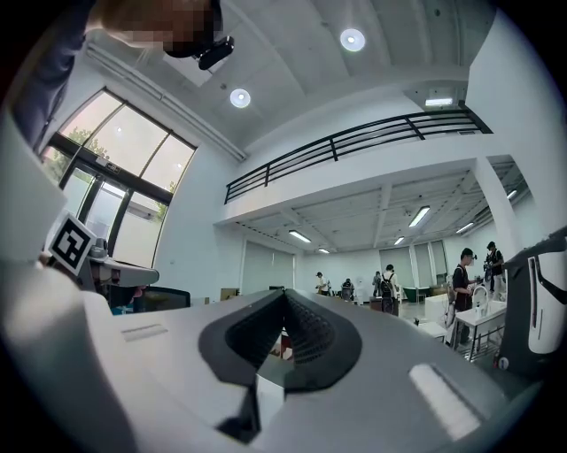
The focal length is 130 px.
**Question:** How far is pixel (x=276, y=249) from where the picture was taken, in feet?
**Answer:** 17.9 ft

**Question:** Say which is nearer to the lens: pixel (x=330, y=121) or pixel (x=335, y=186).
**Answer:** pixel (x=335, y=186)

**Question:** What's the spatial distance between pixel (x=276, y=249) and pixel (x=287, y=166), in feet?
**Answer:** 12.0 ft

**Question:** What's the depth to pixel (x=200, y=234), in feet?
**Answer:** 9.5 ft

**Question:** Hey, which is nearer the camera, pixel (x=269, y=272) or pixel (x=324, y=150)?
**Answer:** pixel (x=324, y=150)

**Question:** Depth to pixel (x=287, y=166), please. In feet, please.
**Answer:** 8.6 ft

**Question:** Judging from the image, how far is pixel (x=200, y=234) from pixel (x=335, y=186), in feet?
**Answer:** 10.1 ft

